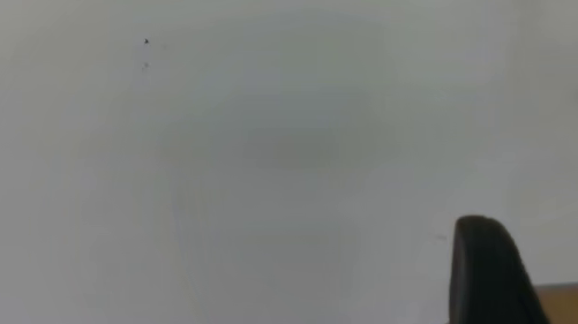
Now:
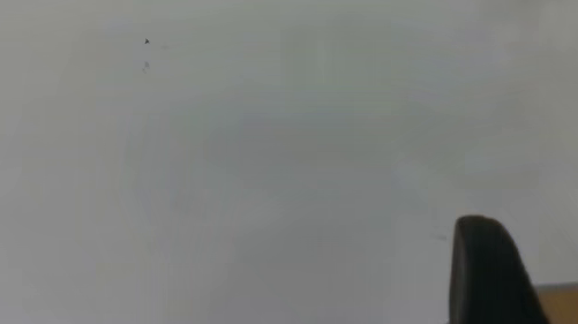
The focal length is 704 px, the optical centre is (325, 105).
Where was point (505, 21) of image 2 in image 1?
[505, 21]
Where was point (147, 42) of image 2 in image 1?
[146, 41]
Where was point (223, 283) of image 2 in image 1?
[221, 283]
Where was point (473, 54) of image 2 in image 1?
[473, 55]
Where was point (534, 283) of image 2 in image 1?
[534, 283]
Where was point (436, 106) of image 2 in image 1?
[436, 106]
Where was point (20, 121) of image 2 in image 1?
[18, 121]
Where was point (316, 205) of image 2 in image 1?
[315, 206]
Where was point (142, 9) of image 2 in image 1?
[141, 9]
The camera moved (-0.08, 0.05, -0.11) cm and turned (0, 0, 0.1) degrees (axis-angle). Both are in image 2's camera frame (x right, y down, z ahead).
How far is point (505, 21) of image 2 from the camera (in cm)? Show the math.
Same point in image 1: (505, 21)
Lens distortion: small
With the camera's turn undone = (505, 21) rotated by (0, 0, -0.1) degrees = (505, 21)
Parallax in x = 505 - 505 = 0 px, too small to triangulate
Estimated depth ~ 54.0 cm
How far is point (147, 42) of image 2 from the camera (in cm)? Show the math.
Same point in image 1: (146, 41)
Lens distortion: small
With the camera's turn undone = (146, 41) rotated by (0, 0, -0.1) degrees = (146, 41)
Parallax in x = 146 - 147 = -1 px, too small to triangulate
Estimated depth ~ 53.8 cm
